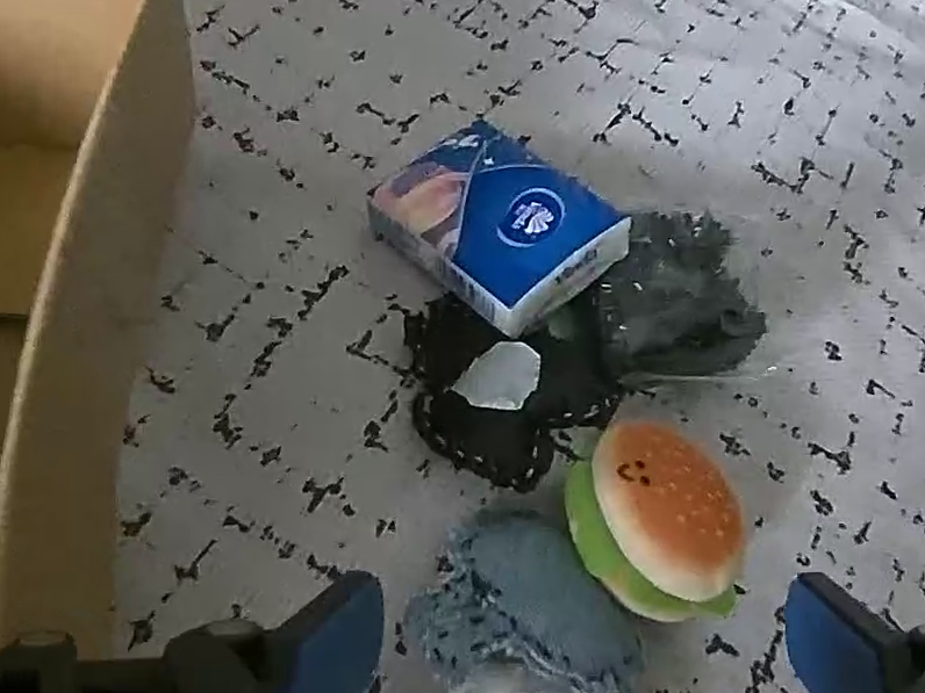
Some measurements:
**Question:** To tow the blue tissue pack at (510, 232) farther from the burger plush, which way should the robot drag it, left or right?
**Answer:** Left.

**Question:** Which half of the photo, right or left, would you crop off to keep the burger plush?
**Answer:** Left.

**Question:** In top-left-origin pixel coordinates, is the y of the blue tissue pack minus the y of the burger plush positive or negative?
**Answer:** Negative.

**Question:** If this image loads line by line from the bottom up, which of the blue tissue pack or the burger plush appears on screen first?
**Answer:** The burger plush.

